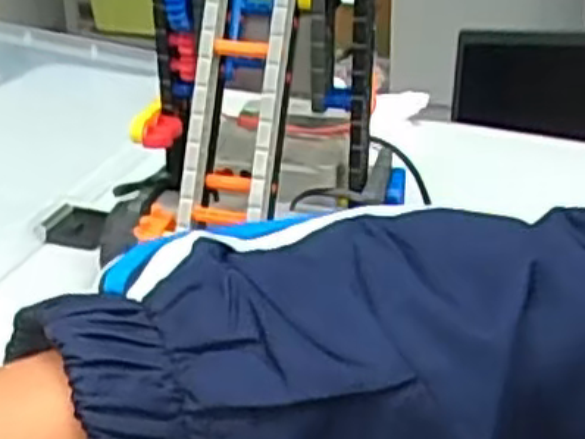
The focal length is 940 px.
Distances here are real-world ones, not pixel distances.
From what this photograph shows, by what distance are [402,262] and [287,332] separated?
0.056 m

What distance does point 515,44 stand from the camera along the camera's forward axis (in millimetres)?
1007

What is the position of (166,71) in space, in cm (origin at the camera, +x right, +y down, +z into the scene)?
(-6.1, -7.2, 45.7)

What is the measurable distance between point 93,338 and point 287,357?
4.8 cm

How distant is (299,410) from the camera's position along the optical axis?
0.230 m

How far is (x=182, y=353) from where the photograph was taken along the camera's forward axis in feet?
0.753

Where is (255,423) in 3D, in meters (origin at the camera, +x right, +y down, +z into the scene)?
(-0.009, 0.049, 0.226)

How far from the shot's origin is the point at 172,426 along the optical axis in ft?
0.725

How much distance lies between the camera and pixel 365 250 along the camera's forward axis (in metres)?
0.282

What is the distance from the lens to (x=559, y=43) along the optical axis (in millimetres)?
992

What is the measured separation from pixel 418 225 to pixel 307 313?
0.078 metres

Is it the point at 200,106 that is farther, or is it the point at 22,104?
the point at 22,104

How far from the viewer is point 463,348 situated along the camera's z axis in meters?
0.262

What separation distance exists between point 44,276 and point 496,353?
1.071 feet

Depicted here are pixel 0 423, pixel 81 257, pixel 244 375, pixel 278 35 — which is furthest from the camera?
pixel 81 257

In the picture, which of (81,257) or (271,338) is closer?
(271,338)

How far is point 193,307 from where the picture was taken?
0.237 metres

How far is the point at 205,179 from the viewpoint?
42.9cm

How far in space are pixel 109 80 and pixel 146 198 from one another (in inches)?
14.49

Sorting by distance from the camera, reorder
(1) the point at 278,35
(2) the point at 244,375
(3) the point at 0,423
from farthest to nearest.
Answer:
(1) the point at 278,35 > (2) the point at 244,375 > (3) the point at 0,423

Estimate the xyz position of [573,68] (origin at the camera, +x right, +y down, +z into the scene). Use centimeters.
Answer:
(29.8, -16.1, 101.2)

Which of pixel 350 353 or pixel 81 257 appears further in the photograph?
pixel 81 257

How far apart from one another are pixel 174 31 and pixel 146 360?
250 millimetres
